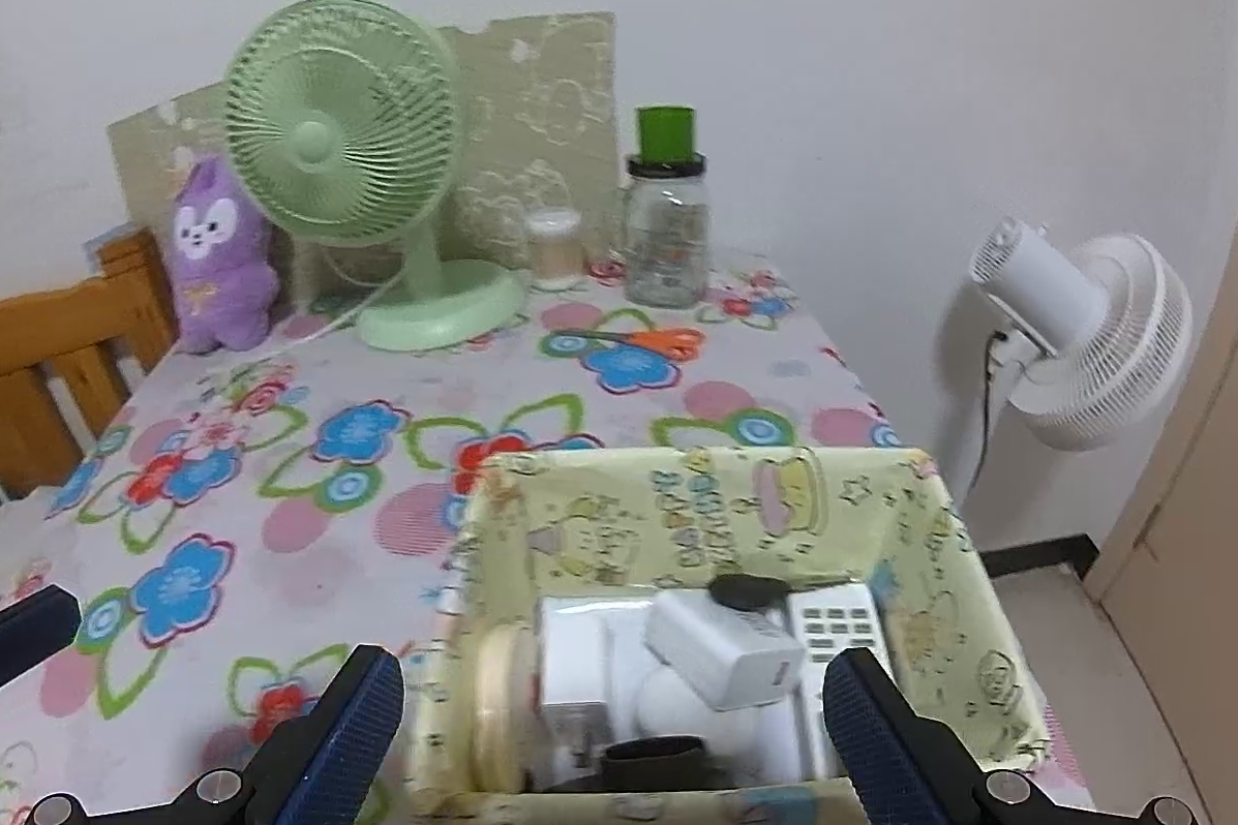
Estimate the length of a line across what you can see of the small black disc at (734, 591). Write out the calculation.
Physical span ≈ 3.8 cm
Endpoints: (706, 588), (787, 599)
Span in the image = sqrt((787 - 706)^2 + (599 - 588)^2) = 82 px
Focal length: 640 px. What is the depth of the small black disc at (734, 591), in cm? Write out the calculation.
Distance from the camera = focal length * physical span / span in the image = 640 * 3.8 / 82 = 29.7 cm
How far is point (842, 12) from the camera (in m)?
0.506
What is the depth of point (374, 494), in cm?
40.0
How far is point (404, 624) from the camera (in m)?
0.321
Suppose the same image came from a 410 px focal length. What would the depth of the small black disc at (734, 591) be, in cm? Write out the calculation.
Distance from the camera = focal length * physical span / span in the image = 410 * 3.8 / 82 = 19.0 cm
